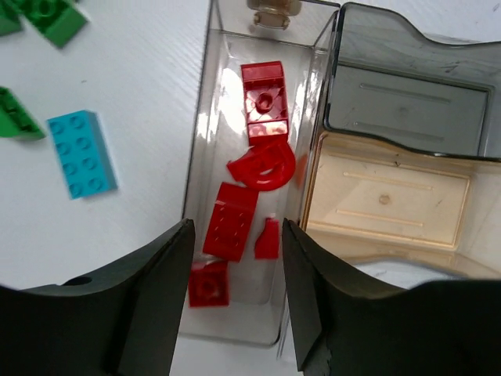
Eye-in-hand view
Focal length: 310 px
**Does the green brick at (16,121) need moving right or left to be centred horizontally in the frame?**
right

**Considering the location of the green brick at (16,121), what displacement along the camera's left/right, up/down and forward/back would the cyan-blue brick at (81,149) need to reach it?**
left: 0.046 m, up: 0.020 m, back: 0.005 m

